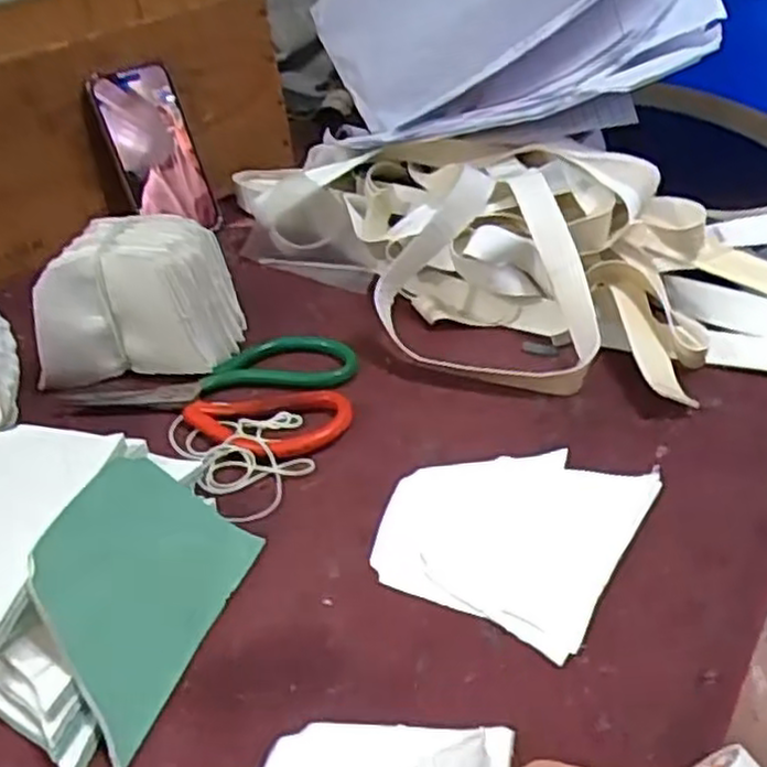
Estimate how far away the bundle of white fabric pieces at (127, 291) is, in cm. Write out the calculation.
Endpoints: (32, 314), (244, 314)
Physical span ~ 14.1 cm
Apparent span = 244 - 32 = 212 px
Focal length ~ 820 px
Distance = focal length * physical span / apparent span = 820 * 14.1 / 212 = 54.5 cm
